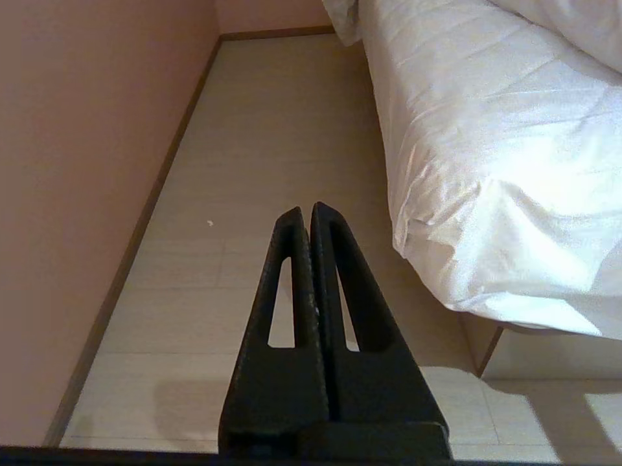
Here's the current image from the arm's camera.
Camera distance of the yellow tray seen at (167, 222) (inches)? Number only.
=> Yellow tray not visible
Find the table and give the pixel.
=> Table not visible
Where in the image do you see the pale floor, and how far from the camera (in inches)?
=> (257, 162), 55.6 in
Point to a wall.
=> (18, 162)
